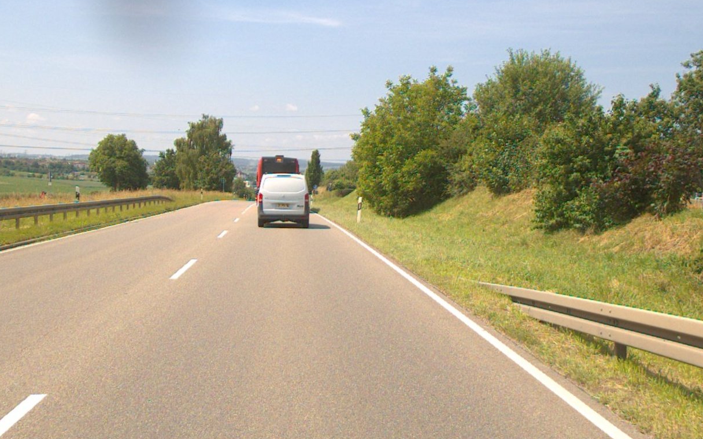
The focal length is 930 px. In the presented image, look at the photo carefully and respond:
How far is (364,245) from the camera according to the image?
23.6 m

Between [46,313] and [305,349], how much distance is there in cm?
363

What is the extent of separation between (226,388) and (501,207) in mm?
29592

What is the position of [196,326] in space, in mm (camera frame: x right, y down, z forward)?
(-1637, 1076, 9875)

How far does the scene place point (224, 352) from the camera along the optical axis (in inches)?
332

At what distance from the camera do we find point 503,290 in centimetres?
1223

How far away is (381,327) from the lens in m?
10.0

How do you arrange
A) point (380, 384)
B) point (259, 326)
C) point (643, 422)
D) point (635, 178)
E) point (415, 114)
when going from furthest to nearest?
1. point (415, 114)
2. point (635, 178)
3. point (259, 326)
4. point (380, 384)
5. point (643, 422)

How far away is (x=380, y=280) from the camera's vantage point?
15062 mm

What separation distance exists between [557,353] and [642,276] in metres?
7.99

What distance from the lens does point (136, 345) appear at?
8.68 metres

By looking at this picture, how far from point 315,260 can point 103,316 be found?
330 inches

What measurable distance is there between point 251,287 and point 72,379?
6.42 m

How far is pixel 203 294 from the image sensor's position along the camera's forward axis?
41.7ft

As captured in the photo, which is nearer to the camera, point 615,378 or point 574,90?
point 615,378

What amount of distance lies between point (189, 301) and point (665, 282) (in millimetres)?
7684

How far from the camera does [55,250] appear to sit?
20.5 meters

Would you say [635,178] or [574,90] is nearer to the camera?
[635,178]

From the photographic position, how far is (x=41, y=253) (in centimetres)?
1945

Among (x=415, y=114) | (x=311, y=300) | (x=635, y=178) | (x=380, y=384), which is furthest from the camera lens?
(x=415, y=114)

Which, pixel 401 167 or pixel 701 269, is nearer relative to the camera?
pixel 701 269

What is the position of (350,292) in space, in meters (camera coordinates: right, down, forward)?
(-0.02, 0.99, 13.32)

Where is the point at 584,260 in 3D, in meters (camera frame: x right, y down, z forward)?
(4.55, 0.77, 18.50)
